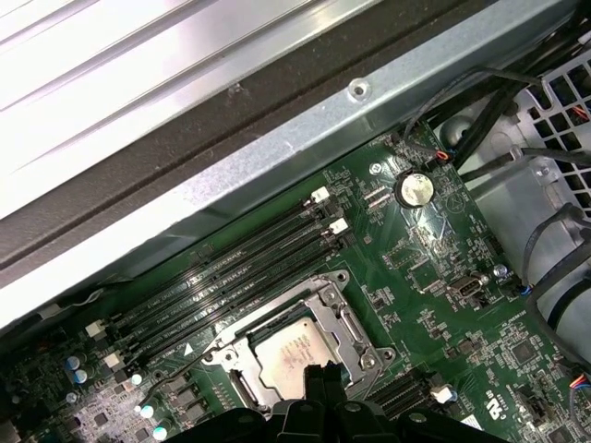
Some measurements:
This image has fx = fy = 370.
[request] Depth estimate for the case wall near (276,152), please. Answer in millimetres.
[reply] Depth: 75 millimetres.
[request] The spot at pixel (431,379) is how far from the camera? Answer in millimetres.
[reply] The camera is 206 millimetres from the spot at pixel (431,379).
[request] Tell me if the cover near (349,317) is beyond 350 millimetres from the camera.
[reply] Nope.
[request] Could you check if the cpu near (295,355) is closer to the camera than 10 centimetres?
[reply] Nope.
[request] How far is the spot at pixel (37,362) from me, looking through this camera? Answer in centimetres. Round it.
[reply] It's 22 centimetres away.
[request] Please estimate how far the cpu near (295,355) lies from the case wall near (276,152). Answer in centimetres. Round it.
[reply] I'd say 17 centimetres.
